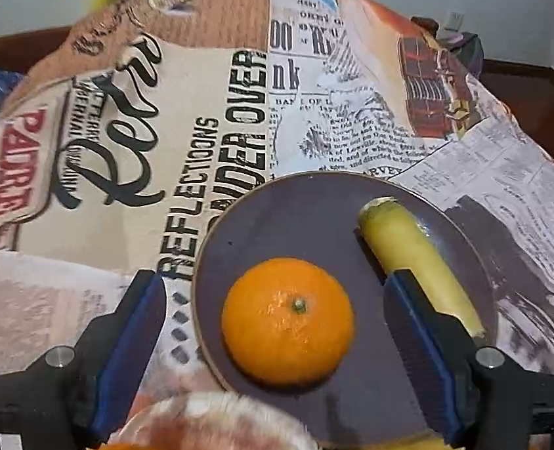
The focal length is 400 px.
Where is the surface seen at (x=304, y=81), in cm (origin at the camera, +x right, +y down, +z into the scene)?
(3.3, -16.8, 45.1)

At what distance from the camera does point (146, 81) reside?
0.41m

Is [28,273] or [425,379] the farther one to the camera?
[28,273]

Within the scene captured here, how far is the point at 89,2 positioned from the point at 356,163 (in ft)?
4.28

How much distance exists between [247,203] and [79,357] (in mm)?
201

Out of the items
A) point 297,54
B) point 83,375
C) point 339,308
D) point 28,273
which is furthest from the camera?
point 297,54

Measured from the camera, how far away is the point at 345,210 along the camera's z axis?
11.23 inches

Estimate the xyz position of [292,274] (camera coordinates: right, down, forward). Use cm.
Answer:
(0.8, 2.4, 19.7)

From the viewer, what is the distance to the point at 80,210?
0.27 m

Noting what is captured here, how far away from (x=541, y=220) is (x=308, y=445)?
0.30 metres

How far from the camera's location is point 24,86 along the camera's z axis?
0.48 metres

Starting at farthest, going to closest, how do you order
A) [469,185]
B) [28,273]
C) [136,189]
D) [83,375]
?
[469,185], [136,189], [28,273], [83,375]

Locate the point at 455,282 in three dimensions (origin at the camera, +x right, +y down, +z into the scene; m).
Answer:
(0.106, 0.037, 0.225)

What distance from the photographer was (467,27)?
157.7cm

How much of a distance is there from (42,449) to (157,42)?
472mm

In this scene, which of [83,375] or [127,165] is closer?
[83,375]

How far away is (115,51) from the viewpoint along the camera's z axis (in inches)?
18.52

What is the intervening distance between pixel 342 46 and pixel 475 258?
356mm

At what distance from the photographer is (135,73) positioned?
390mm

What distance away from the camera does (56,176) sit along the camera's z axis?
28.4 cm

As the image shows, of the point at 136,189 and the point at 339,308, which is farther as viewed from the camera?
the point at 136,189

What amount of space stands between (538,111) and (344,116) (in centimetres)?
180.4

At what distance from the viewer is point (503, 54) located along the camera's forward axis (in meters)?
1.74
